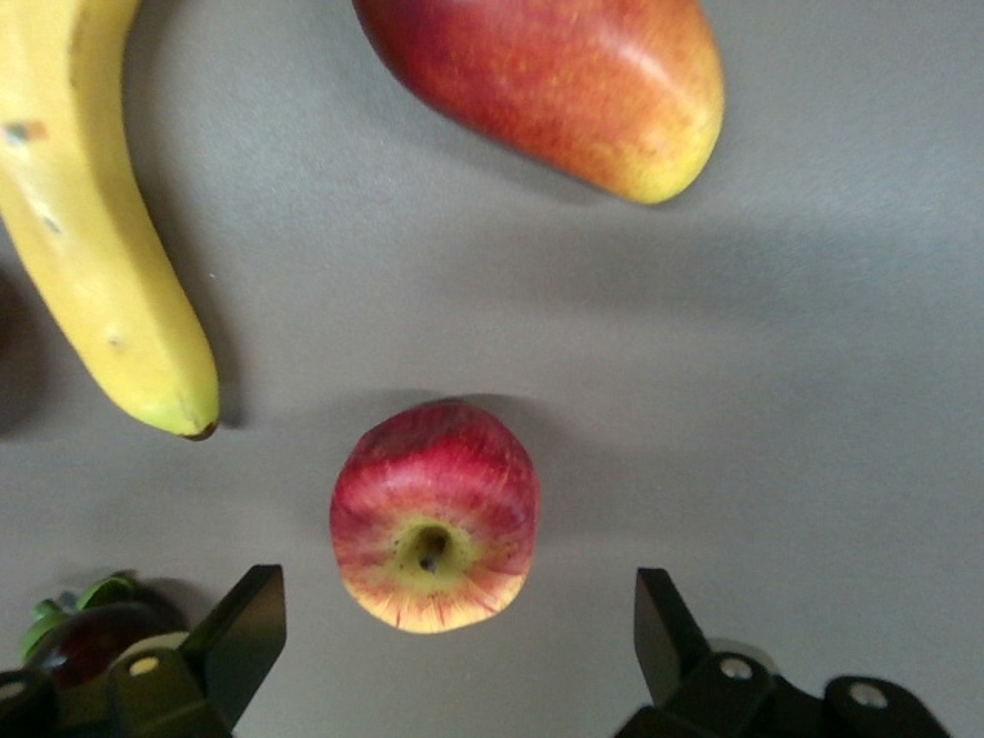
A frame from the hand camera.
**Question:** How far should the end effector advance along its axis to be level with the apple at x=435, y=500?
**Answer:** 13mm

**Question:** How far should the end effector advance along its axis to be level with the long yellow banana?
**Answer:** 24mm

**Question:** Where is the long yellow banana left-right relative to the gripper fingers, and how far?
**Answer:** left by 118mm

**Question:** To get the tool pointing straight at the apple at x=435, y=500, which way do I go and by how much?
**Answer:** left by 8mm / up by 25mm

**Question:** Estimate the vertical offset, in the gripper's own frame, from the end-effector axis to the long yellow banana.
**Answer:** up by 110mm

